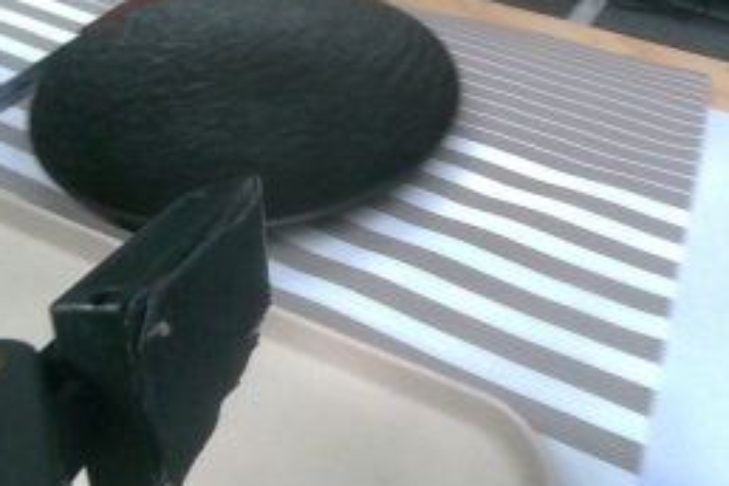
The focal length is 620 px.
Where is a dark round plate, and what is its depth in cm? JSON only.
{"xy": [278, 83], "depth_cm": 33.8}
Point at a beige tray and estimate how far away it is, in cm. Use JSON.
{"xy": [354, 436], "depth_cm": 20.5}
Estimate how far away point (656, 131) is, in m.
0.347
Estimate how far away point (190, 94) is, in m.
0.325
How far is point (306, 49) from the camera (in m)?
0.360
